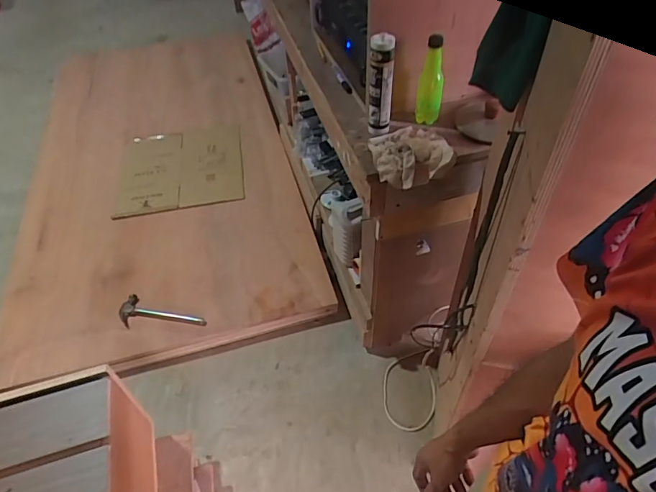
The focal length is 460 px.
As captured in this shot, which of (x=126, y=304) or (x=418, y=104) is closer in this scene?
(x=418, y=104)

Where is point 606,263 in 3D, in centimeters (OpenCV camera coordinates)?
(23.0, 1.5, 38.5)

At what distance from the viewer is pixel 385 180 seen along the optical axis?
0.979 m

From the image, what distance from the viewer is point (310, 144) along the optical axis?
189.5 centimetres

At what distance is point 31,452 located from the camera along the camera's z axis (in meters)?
0.975

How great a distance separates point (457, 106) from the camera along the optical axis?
1.116m

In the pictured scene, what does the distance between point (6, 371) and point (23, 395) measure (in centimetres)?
71.0

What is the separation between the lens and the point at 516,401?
56.0cm

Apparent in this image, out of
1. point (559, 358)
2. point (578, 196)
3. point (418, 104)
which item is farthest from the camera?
point (418, 104)

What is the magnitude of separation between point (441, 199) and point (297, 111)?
104.3 centimetres

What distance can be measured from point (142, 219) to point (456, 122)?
4.673 ft

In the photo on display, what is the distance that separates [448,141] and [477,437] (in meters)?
0.631

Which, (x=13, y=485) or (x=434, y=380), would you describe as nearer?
(x=13, y=485)

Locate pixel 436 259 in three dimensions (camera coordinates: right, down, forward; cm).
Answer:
(31.7, 3.9, 134.9)

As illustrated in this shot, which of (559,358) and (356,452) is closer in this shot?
(559,358)

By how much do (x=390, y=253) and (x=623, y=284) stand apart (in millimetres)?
933

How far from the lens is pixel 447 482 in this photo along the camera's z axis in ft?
2.301

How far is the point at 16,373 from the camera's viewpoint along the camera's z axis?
1622 mm

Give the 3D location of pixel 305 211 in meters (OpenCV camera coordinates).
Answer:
(-0.099, -0.152, 2.024)

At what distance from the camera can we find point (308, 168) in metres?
1.913

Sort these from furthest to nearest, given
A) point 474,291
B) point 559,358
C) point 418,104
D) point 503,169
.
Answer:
point 418,104 → point 474,291 → point 503,169 → point 559,358

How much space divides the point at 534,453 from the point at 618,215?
0.638ft

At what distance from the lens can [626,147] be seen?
1.757 ft
